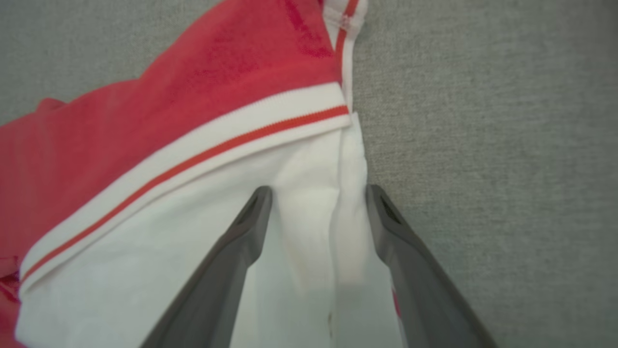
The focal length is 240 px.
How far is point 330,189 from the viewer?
0.10 meters

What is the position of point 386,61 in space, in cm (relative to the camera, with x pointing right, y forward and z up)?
(3.3, 9.8, 4.7)

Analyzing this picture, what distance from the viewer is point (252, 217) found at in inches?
3.31

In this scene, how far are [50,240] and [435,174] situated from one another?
0.591 feet

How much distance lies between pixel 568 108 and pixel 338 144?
86 mm

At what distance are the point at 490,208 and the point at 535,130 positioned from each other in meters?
0.03

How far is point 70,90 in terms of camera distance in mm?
138

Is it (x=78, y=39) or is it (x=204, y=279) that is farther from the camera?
(x=78, y=39)

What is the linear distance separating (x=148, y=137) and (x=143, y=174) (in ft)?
0.06

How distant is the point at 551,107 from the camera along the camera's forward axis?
84mm

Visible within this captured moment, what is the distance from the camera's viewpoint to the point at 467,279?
90 mm

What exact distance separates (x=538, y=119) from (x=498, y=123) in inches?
0.55

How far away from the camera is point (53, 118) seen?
11.9 cm

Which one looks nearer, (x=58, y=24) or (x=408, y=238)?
(x=408, y=238)

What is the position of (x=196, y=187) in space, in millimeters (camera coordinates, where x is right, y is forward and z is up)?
(-48, 102, -6)

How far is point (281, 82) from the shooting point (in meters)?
0.10

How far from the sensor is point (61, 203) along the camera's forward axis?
0.11 m

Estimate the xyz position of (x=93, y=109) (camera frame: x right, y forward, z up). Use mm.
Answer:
(-108, 116, 32)

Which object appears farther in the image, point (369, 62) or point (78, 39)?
point (78, 39)

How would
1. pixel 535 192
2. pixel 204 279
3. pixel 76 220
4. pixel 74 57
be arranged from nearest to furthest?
pixel 204 279
pixel 535 192
pixel 76 220
pixel 74 57

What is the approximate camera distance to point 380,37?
0.326 feet

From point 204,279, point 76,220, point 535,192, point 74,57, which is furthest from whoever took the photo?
point 74,57

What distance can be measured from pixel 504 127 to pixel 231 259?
10.7cm
